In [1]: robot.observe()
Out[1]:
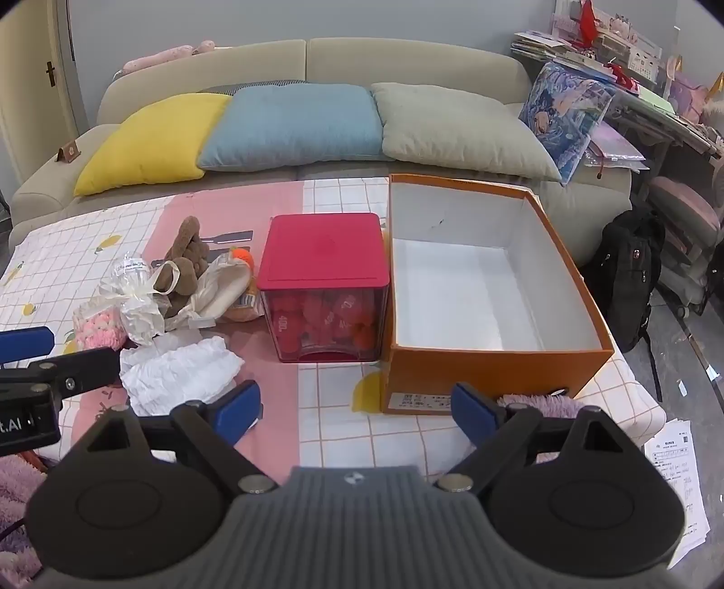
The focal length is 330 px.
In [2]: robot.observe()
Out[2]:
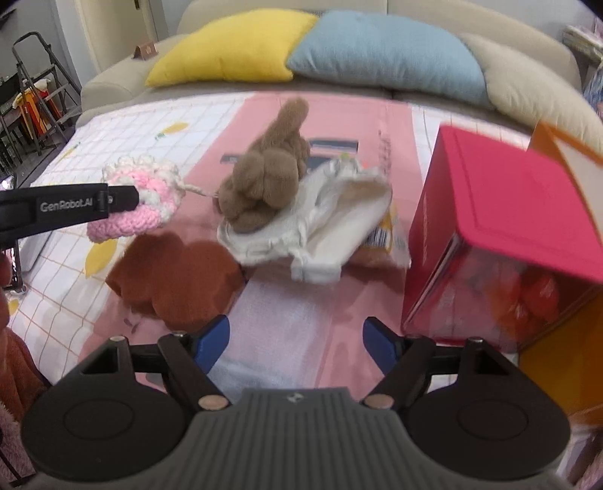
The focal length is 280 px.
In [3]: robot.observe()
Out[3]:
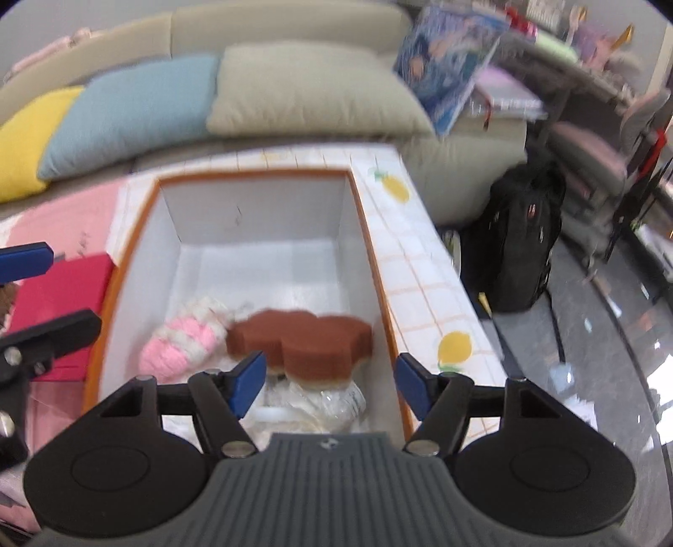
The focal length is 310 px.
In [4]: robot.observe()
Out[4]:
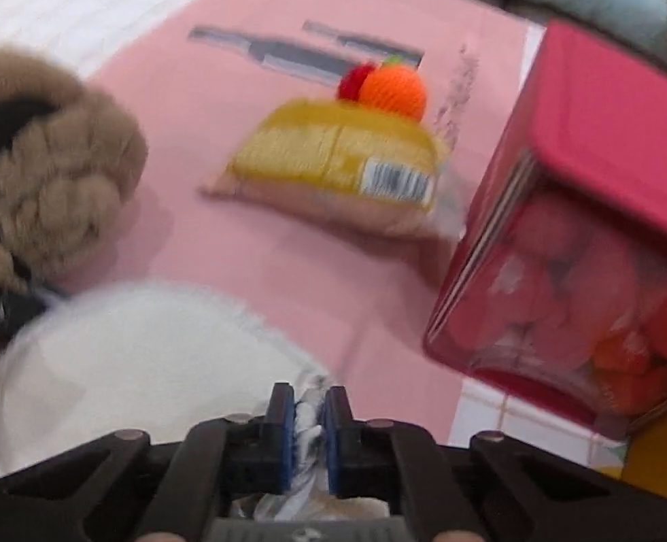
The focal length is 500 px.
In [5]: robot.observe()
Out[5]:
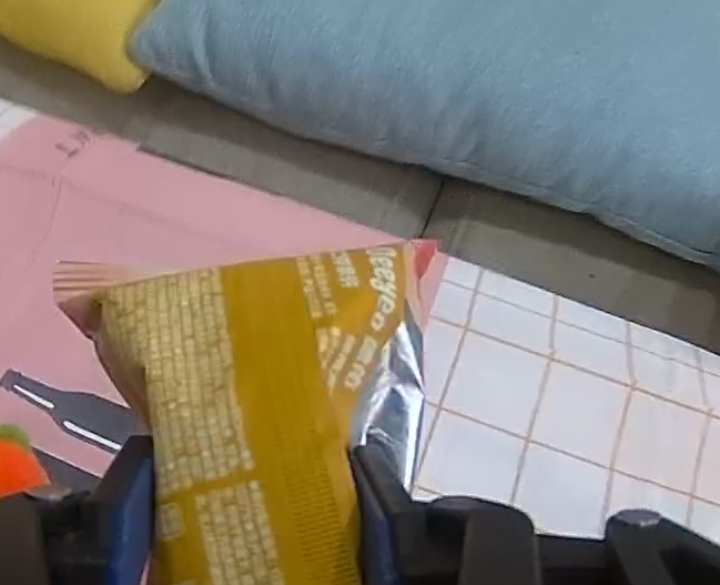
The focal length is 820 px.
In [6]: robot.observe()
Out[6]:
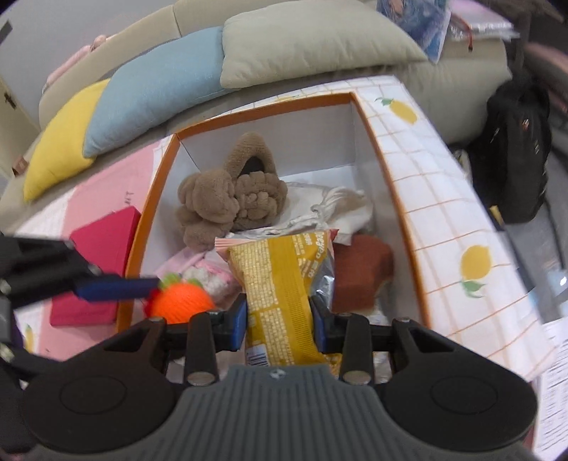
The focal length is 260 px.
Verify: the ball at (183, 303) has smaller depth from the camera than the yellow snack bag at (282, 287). Nope
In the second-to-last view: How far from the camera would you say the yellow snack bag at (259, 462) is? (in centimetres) 12.6 centimeters
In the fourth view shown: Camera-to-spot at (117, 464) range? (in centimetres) 7.5 centimeters
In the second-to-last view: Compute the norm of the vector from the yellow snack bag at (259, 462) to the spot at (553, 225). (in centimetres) 46.1 centimeters
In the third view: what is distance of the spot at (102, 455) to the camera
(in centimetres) 4.5 centimeters
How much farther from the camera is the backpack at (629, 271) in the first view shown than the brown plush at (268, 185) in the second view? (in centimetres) 52.6 centimeters
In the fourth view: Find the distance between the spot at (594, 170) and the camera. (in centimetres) 13.3 centimeters
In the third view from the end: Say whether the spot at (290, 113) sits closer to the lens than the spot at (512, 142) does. Nope
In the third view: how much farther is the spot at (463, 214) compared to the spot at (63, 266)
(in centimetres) 61.2 centimeters
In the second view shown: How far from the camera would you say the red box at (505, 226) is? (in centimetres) 11.3 centimeters
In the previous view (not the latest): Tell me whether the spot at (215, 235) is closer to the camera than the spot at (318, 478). Nope
